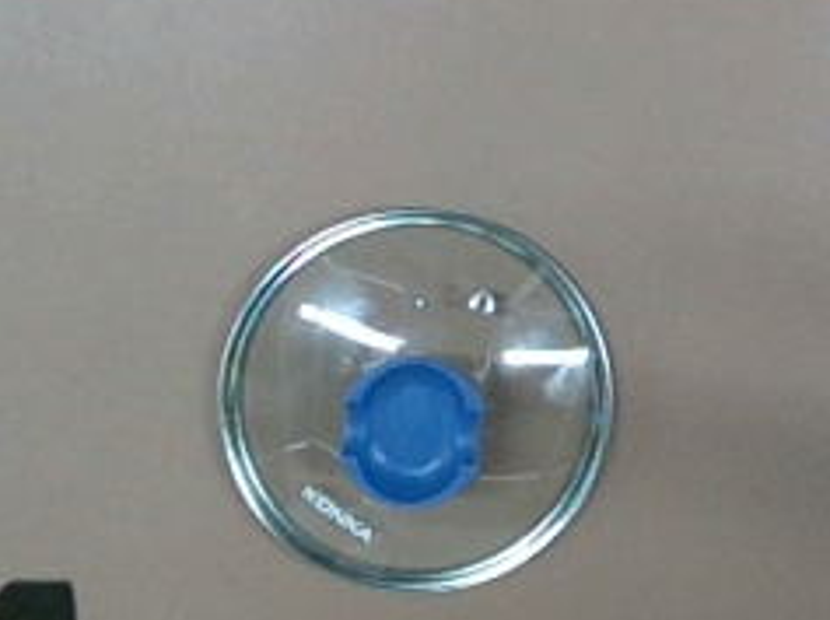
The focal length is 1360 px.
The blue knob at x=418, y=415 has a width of 0.054 m.
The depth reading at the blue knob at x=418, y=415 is 0.550 m.
